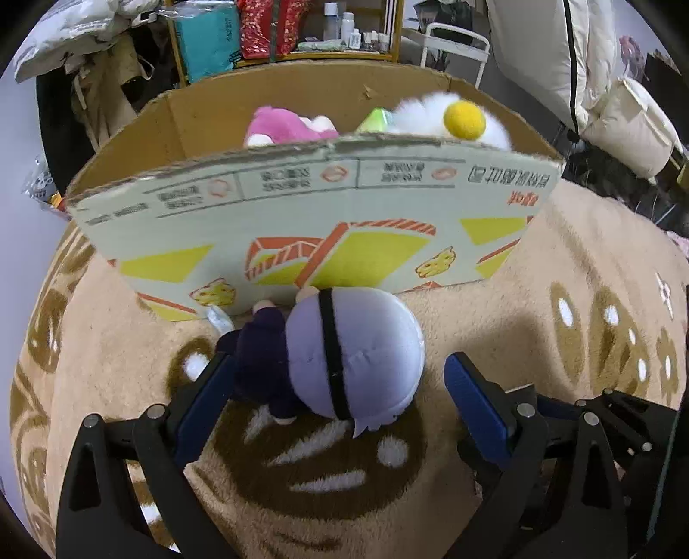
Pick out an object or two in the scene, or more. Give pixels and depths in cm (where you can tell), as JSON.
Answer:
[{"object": "yellow ball", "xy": [465, 115], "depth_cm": 7.3}, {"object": "cardboard box", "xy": [301, 214], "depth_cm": 9.7}, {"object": "plush doll", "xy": [357, 352], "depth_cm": 10.5}, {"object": "white cart", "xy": [455, 48]}, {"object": "pink plush", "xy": [283, 125], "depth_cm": 15.8}, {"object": "cluttered shelf", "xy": [280, 30]}]

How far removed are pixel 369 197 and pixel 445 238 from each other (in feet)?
0.176

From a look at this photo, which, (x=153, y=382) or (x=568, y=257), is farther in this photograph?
(x=568, y=257)

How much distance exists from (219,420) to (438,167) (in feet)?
0.550

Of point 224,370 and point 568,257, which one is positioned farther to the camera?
point 568,257

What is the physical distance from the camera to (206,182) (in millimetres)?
75

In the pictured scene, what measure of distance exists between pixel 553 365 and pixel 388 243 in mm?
168

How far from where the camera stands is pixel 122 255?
9.0 cm

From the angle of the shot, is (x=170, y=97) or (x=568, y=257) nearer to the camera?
(x=170, y=97)

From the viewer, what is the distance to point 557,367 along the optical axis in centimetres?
14.9

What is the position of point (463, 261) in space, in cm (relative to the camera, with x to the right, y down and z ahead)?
(7.4, -1.2, 15.0)

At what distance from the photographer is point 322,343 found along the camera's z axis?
4.23 inches

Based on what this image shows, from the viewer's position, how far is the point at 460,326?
16.5 cm

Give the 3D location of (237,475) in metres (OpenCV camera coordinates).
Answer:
(-0.059, 0.110, 0.112)

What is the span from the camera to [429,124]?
0.299 ft

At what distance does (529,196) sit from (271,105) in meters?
0.190

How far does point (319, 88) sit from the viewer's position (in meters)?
0.167

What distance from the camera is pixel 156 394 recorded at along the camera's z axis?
12.6cm
